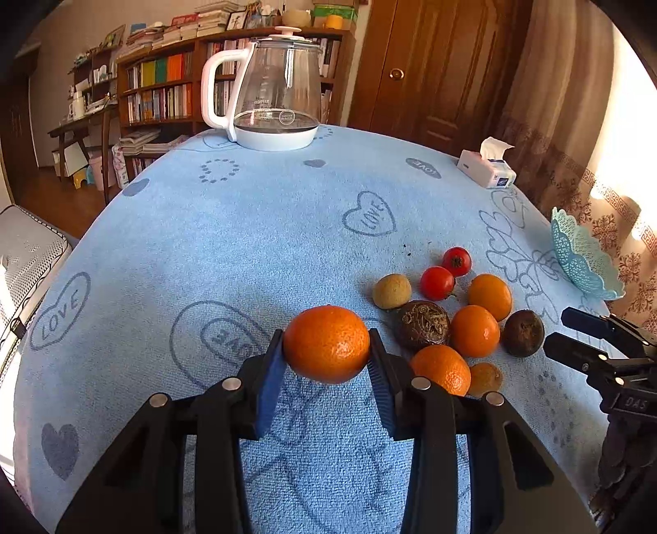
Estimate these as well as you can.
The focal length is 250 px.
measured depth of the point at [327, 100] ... 102 cm
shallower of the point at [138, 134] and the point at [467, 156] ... The point at [467, 156]
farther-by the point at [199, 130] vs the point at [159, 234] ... 103 cm
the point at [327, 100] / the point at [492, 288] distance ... 120 cm
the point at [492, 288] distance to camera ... 17 cm
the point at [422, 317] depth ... 16 cm
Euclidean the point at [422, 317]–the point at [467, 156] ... 46 cm
